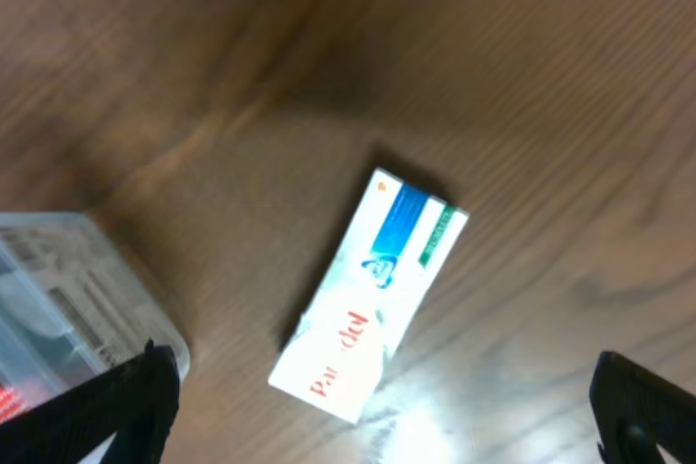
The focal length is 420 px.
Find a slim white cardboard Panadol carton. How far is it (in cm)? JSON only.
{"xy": [406, 226], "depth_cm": 20.0}
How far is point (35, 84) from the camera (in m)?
0.224
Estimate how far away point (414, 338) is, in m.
0.235
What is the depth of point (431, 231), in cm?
20.0
